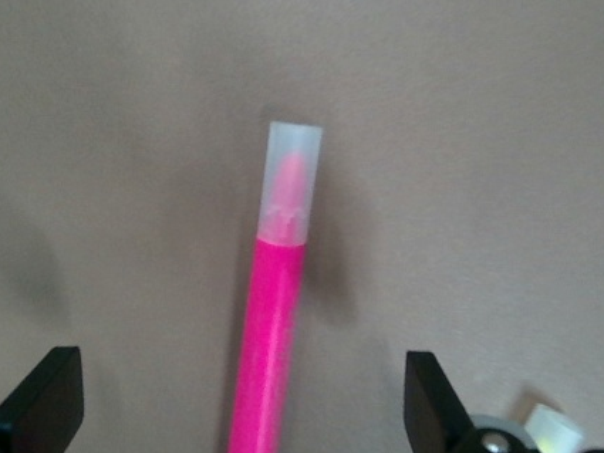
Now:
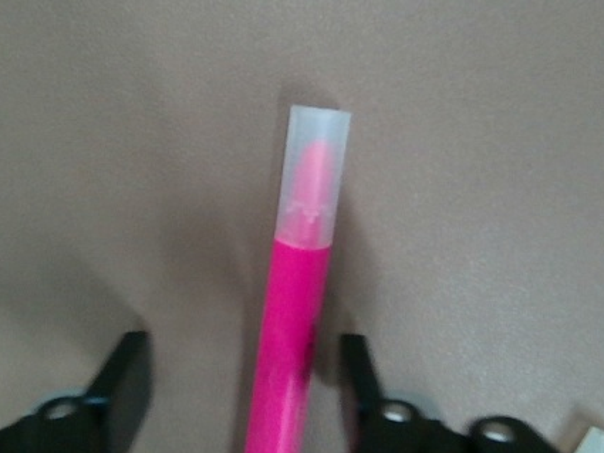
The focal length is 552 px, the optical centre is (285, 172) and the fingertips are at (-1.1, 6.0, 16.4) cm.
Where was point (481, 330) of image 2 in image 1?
[440, 317]
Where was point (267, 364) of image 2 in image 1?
[251, 345]
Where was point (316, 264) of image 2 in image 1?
[293, 259]
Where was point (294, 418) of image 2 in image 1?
[274, 396]
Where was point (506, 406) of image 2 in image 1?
[462, 385]
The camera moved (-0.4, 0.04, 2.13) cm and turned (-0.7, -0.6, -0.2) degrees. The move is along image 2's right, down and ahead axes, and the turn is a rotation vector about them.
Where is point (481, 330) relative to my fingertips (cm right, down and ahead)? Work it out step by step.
Match in image 1: (440, 317)
Lens distortion: small
Without the rotation = (440, 317) rotated by (0.7, 0.6, 0.2) degrees = (445, 311)
Shift in x = 445 - 481 = -36 px
Pixels from centre = 445 - 285 = 160 px
Depth = (focal length * move right - pixels from centre * move ahead) / shift = (552 * (-0.4) - 160 * 2.13) / (-36) = (-220.8 - 340.8) / (-36) = -561.6 / (-36) = 15.6 cm
Right of the camera = (x - centre x) * depth / focal length = (481 - 285) * 15.6 / 552 = 5.5 cm
Down from the camera = (y - centre y) * depth / focal length = (330 - 172) * 15.6 / 552 = 4.5 cm
From the fingertips = (right, down, depth) - fingertips = (5.5, 4.5, 15.6) - (-1.1, 6.0, 16.4) = (6.6, -1.5, -0.8) cm
If I closed now, would that point be between the fingertips? no
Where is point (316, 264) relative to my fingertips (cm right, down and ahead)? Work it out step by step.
Match in image 1: (293, 259)
Lens distortion: small
Without the rotation = (293, 259) rotated by (0.7, 0.6, 0.2) degrees = (298, 252)
Shift in x = 298 - 316 = -18 px
Pixels from centre = 298 - 285 = 13 px
Depth = (focal length * move right - pixels from centre * move ahead) / shift = (552 * (-0.4) - 13 * 2.13) / (-18) = (-220.8 - 27.69) / (-18) = -248.49 / (-18) = 13.8 cm
Right of the camera = (x - centre x) * depth / focal length = (316 - 285) * 13.8 / 552 = 0.8 cm
Down from the camera = (y - centre y) * depth / focal length = (264 - 172) * 13.8 / 552 = 2.3 cm
From the fingertips = (right, down, depth) - fingertips = (0.8, 2.3, 13.8) - (-1.1, 6.0, 16.4) = (1.9, -3.7, -2.6) cm
If I closed now, would that point be between the fingertips? no
